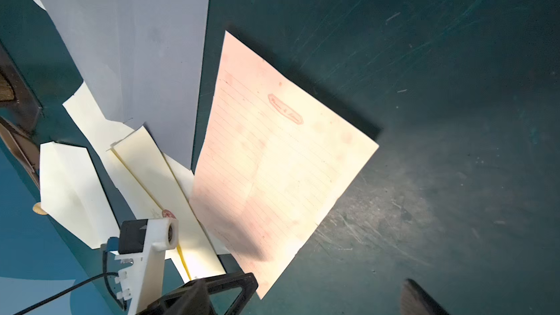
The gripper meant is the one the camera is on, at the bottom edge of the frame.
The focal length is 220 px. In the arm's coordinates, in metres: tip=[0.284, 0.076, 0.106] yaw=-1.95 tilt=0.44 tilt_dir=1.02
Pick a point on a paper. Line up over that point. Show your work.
Paper: pixel (282, 158)
Going straight down, the gripper lands at: (354, 191)
Error right in the picture ~ -0.066 m
Error up in the picture ~ 0.016 m
Picture right, in the arm's axes = (cos(yaw), sin(yaw)) = (cos(-1.95), sin(-1.95)) = (-0.370, -0.929)
Picture up, in the arm's axes = (-sin(yaw), cos(yaw)) = (0.929, -0.370)
Move = error right * picture right + error up * picture up = -0.066 * (-0.370, -0.929) + 0.016 * (0.929, -0.370) = (0.039, 0.055) m
Target = tip + move = (0.284, 0.076) + (0.039, 0.055) = (0.323, 0.131) m
Length of the move = sqrt(0.039**2 + 0.055**2) = 0.067 m
Lined up already (within 0.02 m)? 0.067 >= 0.02, so no
